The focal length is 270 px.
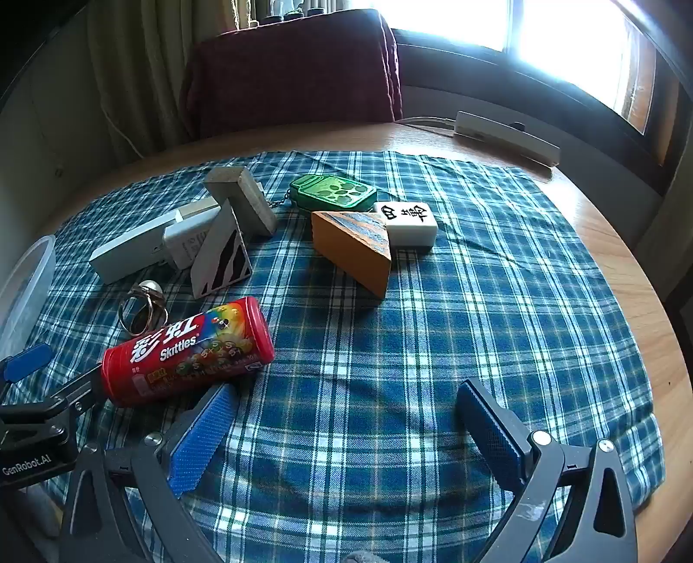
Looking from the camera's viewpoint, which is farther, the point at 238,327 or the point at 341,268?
the point at 341,268

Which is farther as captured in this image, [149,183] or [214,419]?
[149,183]

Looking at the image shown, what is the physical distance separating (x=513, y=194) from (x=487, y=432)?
258mm

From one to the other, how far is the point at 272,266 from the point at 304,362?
68 mm

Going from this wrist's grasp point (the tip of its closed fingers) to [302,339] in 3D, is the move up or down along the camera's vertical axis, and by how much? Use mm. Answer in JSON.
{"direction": "up", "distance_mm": 19}

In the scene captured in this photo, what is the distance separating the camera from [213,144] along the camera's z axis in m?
0.343

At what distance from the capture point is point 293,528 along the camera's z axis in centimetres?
7.5

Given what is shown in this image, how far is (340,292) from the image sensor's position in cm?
14.7

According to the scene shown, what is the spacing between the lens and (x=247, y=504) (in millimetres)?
80

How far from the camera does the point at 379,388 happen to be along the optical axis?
0.372 feet

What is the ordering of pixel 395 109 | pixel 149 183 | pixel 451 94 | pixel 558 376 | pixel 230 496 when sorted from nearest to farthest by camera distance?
pixel 230 496 < pixel 558 376 < pixel 149 183 < pixel 395 109 < pixel 451 94

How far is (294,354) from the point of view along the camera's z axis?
12.4cm

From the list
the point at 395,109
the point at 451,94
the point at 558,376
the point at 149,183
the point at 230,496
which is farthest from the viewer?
the point at 451,94

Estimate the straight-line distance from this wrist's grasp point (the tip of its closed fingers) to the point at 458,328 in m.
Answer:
0.062

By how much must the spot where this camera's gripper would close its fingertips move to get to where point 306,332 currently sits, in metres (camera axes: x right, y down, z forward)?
(-0.022, -0.022, 0.002)

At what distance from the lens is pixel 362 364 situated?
0.121 meters

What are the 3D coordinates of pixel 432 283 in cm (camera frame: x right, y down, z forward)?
(5.0, -1.2, 15.1)

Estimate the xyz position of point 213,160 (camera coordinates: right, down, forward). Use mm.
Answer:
(-180, -193, 287)

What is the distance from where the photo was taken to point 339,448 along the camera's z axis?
0.098 metres

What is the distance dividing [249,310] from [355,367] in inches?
2.11

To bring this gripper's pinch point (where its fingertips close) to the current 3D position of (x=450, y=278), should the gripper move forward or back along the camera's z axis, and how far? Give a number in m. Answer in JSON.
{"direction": "forward", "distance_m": 0.024}

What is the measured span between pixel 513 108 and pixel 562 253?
1.941 ft

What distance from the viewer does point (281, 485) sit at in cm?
8.7

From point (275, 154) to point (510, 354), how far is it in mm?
309

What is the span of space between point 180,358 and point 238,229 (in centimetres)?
7.3

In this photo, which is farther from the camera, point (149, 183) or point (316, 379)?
point (149, 183)

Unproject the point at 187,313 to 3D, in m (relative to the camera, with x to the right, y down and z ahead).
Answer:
(-0.096, 0.006, 0.138)
